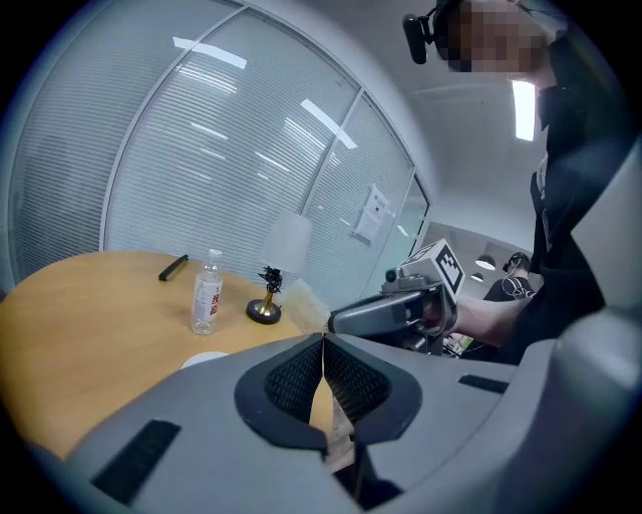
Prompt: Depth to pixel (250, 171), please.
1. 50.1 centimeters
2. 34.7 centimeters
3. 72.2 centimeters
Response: 3. 72.2 centimeters

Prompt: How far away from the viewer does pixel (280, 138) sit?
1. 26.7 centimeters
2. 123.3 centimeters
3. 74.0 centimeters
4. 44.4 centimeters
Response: 3. 74.0 centimeters

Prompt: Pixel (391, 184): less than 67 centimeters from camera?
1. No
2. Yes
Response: 1. No

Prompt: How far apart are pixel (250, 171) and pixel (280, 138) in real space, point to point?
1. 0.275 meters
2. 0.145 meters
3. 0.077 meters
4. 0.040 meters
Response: 1. 0.275 meters

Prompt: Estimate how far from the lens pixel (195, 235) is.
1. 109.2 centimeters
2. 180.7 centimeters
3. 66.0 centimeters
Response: 3. 66.0 centimeters

